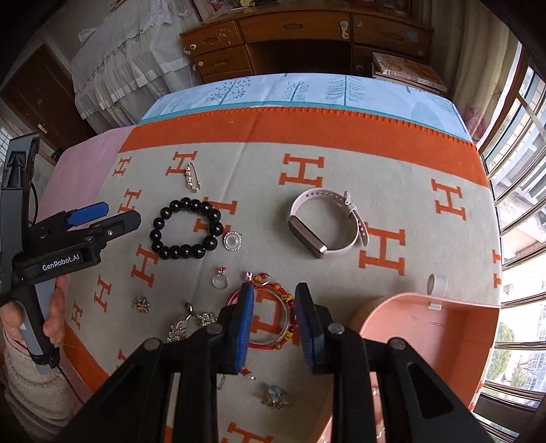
Q1. What's the distance to the surface at [389, 128] from the camera position, in centimetres? Digits only.
A1. 21.8

Q2. Depth comparison between the surface at [332, 345] and the surface at [226, 405]: which is farther?
A2. surface at [226, 405]

Q3. Not the pixel distance, the real one: how far is the surface at [191, 264] from the surface at [389, 128], in centimetres? Digits only.
A3. 29.4

Q4. How far is the surface at [191, 264] from where the picture was taken, in centimetres? Digits only.
A4. 20.9

Q5. Find the distance between the surface at [332, 345] and the surface at [374, 353]. [centimetres] Digits only.
A5. 1.7

Q6. Order the surface at [414, 298] and the surface at [193, 106] by distance to the camera: which is closest?
A6. surface at [414, 298]

Q7. Let me know the depth of the surface at [374, 353]. [centimetres] Digits only.
A7. 6.3

Q8. Based on this photo, what's the distance between the surface at [226, 405] and the surface at [414, 298], in centimetres? Digits only.
A8. 19.3

